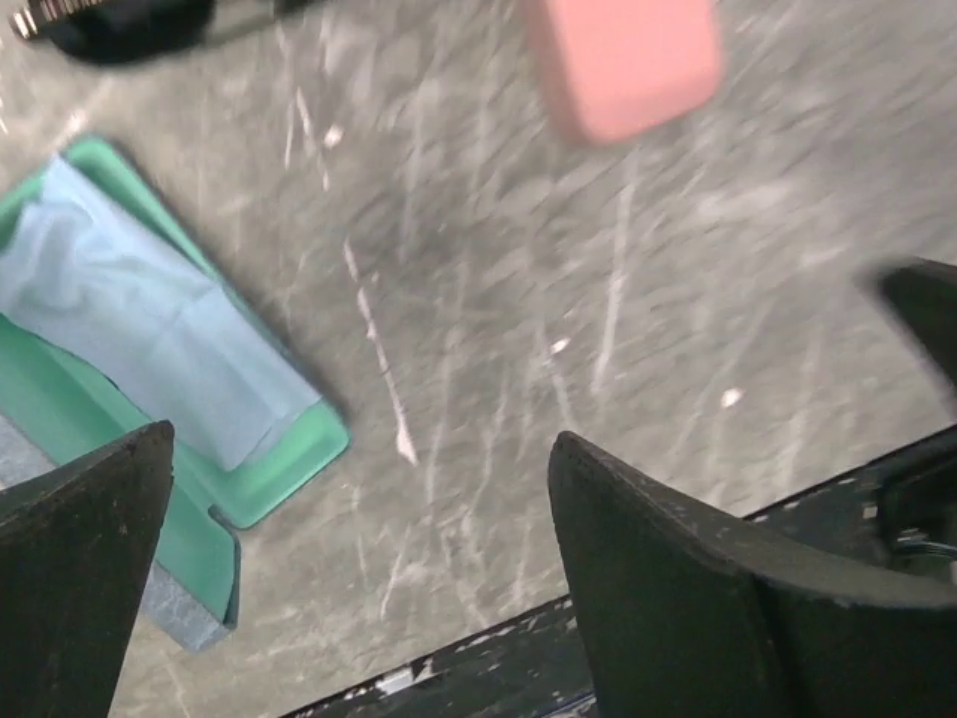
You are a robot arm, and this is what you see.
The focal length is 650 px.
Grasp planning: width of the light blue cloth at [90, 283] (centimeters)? Close to 5.5 cm.
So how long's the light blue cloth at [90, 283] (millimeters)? 128 mm.
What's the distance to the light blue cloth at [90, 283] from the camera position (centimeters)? Its depth is about 24.6 cm.
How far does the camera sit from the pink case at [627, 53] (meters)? Maybe 0.257 m.
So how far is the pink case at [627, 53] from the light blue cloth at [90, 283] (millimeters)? That's roughly 230 mm.
